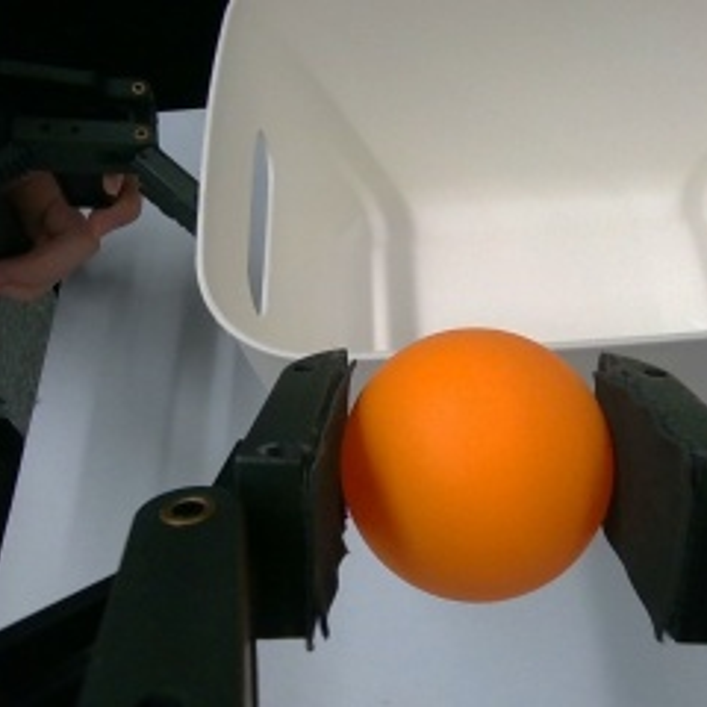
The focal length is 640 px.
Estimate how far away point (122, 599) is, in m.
0.055
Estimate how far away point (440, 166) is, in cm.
34.3
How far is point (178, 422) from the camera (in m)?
0.317
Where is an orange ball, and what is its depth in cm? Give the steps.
Location: (475, 452)
Opposite edges: (477, 331), (477, 599)
Span in pixels = 599 − 331 = 268 px
Actual span ≈ 3.6 cm
Distance from the camera = focal length × actual span ÷ span in pixels = 640 × 3.6 ÷ 268 = 8.6 cm
